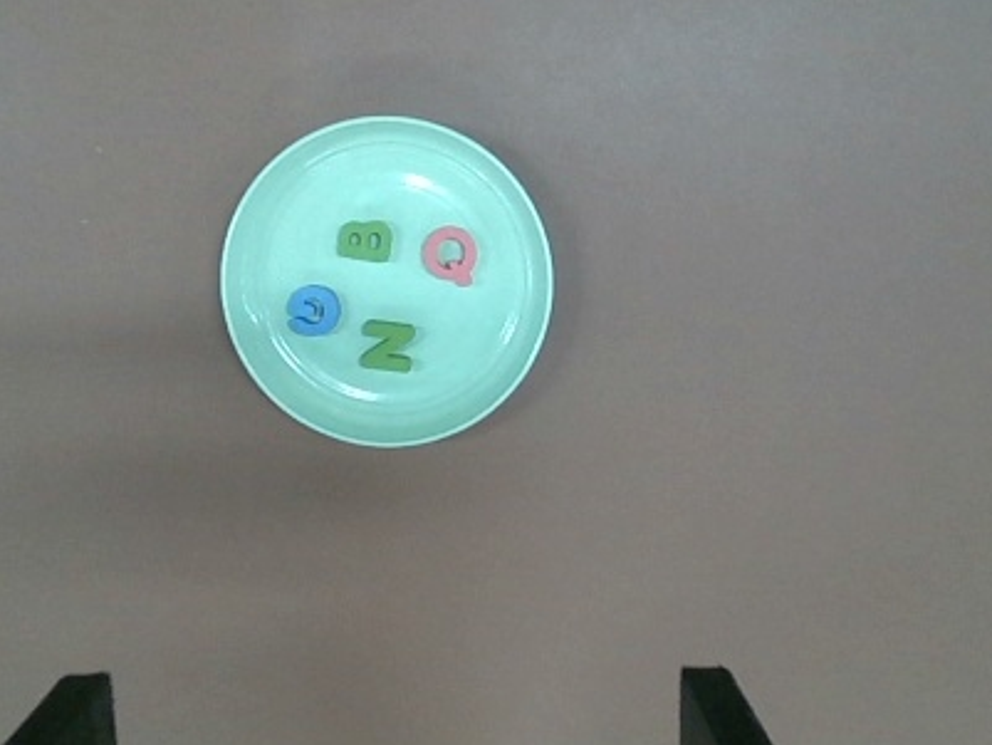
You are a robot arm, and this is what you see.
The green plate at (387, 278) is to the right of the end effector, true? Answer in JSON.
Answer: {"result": false}
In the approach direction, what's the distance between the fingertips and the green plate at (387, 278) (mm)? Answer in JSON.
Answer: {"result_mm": 437}
